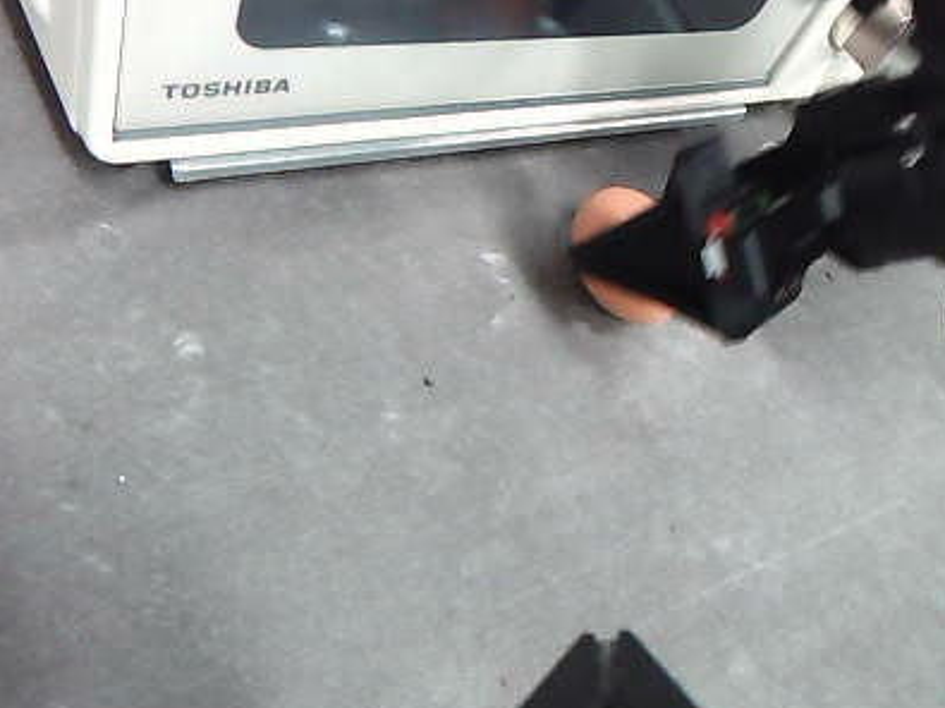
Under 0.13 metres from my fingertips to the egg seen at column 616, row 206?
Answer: Nope
